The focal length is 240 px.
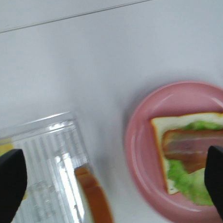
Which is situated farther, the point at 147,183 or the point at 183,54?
the point at 183,54

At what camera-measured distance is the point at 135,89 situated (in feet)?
1.215

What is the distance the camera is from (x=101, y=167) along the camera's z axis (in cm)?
35.7

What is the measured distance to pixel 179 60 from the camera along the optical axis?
380 mm

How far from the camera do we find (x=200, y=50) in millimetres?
385

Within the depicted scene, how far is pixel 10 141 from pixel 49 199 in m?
0.101

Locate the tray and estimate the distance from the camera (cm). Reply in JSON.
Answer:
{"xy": [49, 151], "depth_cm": 35.4}

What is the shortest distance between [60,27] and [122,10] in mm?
104

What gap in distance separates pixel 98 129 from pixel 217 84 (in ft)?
0.670

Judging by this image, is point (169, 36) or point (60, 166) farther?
point (169, 36)

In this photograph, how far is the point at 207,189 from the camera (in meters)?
0.121

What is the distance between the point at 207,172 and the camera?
120 millimetres

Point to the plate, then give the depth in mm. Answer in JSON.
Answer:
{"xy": [140, 142], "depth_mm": 357}

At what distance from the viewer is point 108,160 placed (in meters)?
0.359

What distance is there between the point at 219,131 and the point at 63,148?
0.741ft

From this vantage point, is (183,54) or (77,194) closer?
(77,194)

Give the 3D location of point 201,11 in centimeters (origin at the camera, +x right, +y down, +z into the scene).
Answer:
(15.0, -16.7, 39.2)

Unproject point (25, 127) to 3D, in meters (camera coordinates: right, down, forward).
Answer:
(-0.126, 0.024, 0.354)

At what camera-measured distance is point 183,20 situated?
0.388m
